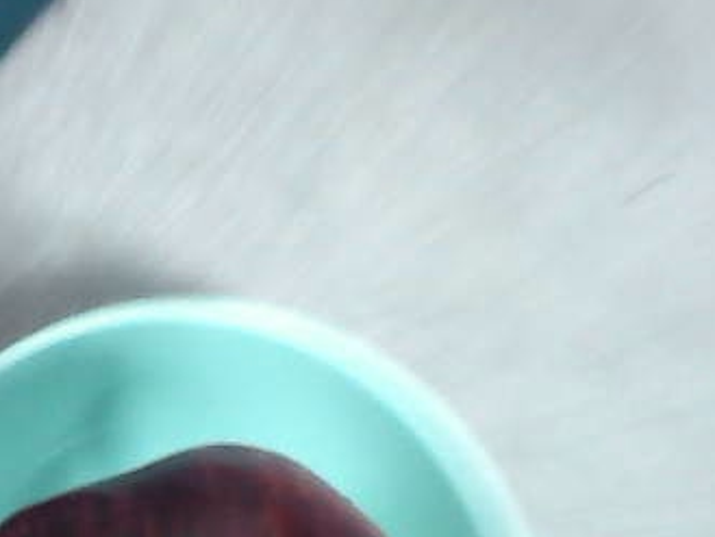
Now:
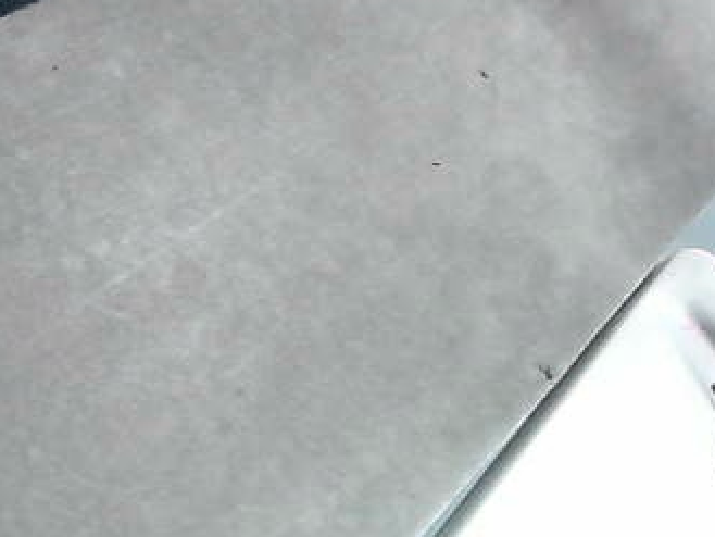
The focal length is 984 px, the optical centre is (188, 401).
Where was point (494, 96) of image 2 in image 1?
out of view
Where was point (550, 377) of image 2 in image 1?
out of view
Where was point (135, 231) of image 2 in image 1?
out of view
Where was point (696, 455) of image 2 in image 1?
out of view
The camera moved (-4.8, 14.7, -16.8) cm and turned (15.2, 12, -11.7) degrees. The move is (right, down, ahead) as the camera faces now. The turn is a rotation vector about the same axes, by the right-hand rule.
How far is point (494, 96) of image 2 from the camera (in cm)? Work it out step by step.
Match in image 1: out of view, so can't triangulate
Depth by eye ≈ 48.9 cm
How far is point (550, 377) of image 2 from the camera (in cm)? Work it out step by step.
Match in image 1: out of view, so can't triangulate
Depth by eye ≈ 43.3 cm
